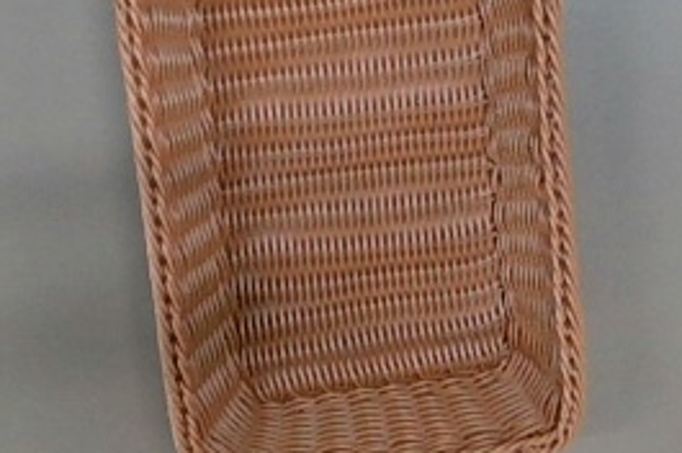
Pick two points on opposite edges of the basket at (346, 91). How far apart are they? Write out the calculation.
Actual size ~ 24.1 cm
Edges: (144, 209), (566, 162)
Apparent size = sqrt((566 - 144)**2 + (209 - 162)**2) = 425 px
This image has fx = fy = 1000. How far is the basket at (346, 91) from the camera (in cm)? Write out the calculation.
Distance from the camera = focal length * actual size / apparent size = 1000 * 24.1 / 425 = 56.7 cm
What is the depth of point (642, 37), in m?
0.613
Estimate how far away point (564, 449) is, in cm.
59.5
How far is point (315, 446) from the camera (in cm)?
60.7
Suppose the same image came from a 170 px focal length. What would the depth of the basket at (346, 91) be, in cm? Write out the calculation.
Distance from the camera = focal length * actual size / apparent size = 170 * 24.1 / 425 = 9.6 cm
